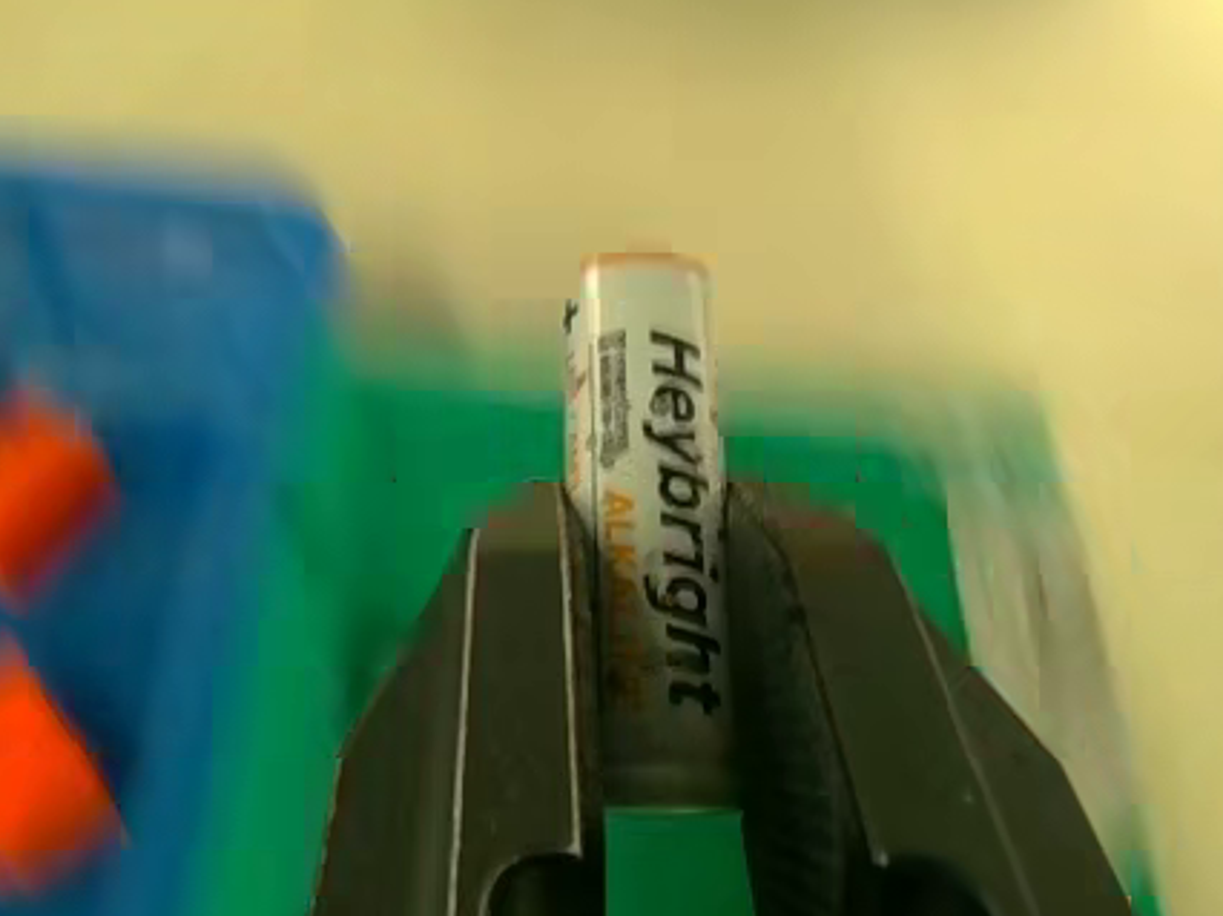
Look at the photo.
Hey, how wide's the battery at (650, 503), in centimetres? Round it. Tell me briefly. That'd be about 1 cm.
